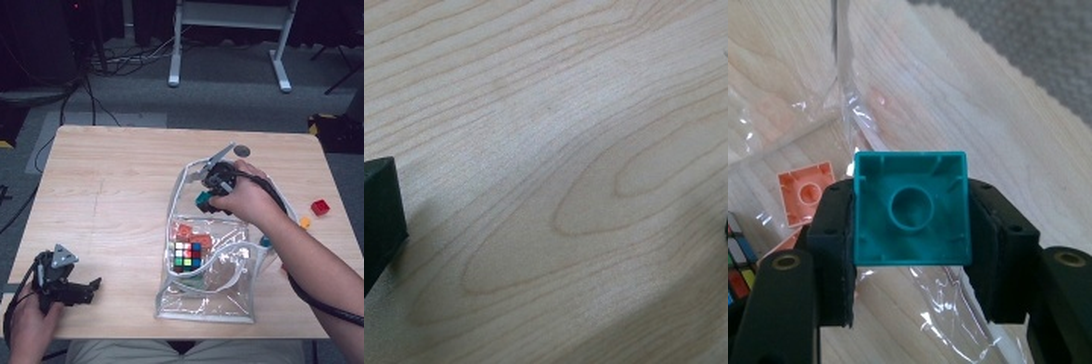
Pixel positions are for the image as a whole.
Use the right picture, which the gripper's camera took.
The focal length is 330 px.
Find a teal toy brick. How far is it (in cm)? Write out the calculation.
Pixel: (912, 208)
Opposite edges: (912, 152), (912, 264)
Size in pixels = 264 - 152 = 112 px
True size: about 3.2 cm
Depth = focal length * true size / size in pixels = 330 * 3.2 / 112 = 9.4 cm
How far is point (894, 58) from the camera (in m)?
0.23
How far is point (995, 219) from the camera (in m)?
0.08
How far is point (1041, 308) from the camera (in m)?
0.07
